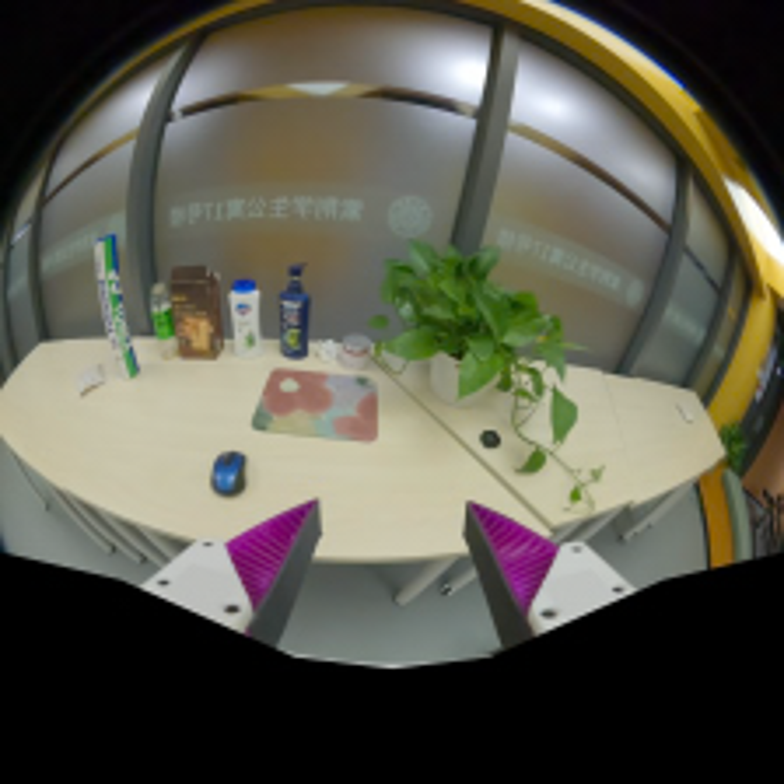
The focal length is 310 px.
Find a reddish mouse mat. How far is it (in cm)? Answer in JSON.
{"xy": [316, 407], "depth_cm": 63.4}
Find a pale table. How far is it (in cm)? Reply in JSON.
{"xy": [141, 456], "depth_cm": 43.3}
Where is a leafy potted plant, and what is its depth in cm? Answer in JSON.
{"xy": [474, 323], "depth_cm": 59.8}
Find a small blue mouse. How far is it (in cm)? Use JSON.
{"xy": [229, 470], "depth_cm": 43.6}
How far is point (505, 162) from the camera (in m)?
0.640
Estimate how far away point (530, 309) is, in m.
0.551
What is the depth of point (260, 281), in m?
0.808
